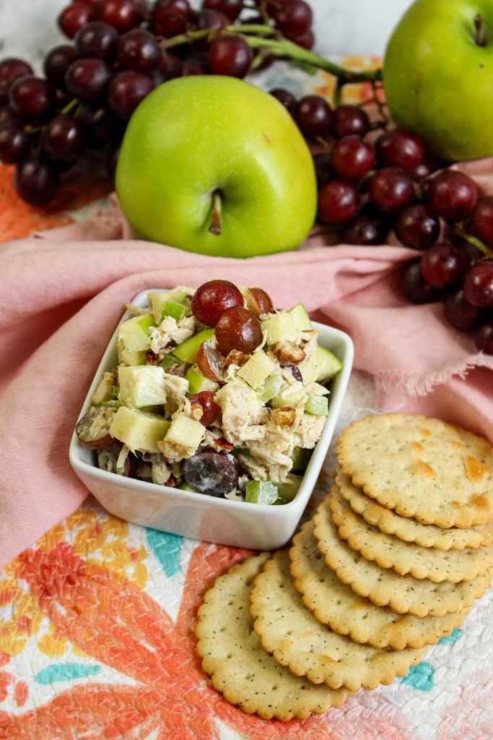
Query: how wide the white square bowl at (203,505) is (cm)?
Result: 8.5 cm
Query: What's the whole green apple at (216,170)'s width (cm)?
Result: 7.5 cm
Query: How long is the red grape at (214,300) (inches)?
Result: 0.7 in
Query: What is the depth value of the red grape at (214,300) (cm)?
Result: 41.6 cm
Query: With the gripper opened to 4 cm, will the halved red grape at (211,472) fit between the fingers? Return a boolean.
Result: True
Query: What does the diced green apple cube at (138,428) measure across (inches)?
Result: 0.7 in
